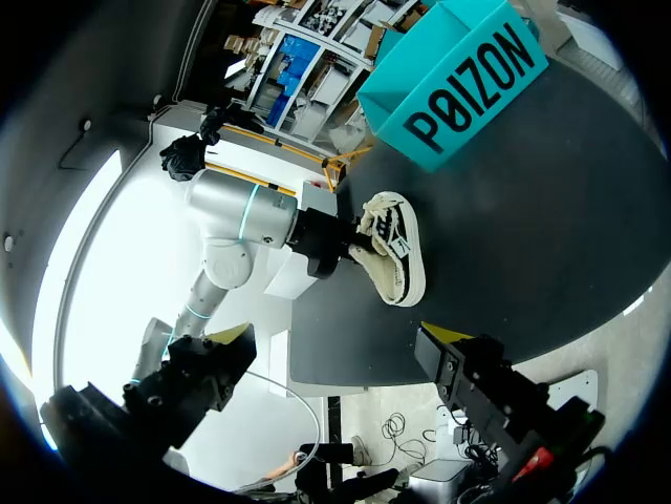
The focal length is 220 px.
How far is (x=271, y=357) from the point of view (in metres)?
1.508

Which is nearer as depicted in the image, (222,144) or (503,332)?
(503,332)

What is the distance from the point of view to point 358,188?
68.6cm

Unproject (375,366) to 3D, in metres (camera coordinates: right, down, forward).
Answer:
(0.079, 0.242, 0.407)

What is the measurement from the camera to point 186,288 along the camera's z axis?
1.417 meters

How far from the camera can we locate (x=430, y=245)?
14.93 inches

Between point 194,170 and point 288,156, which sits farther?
point 288,156

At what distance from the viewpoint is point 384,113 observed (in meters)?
0.484

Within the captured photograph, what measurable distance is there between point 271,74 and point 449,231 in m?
2.675

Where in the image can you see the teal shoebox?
(467, 78)

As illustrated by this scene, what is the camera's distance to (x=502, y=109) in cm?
25.9

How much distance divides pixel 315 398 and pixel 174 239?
70.75 inches

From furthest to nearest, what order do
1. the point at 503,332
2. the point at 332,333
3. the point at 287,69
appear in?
the point at 287,69, the point at 332,333, the point at 503,332

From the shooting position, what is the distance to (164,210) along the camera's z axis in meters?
1.545

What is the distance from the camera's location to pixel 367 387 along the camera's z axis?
1389 millimetres

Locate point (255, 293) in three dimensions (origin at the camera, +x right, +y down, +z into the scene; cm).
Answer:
(-68.3, 36.0, 171.8)

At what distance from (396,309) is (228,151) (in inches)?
94.51

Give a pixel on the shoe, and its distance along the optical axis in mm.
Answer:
(393, 253), 368 mm

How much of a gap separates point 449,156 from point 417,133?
0.091 metres
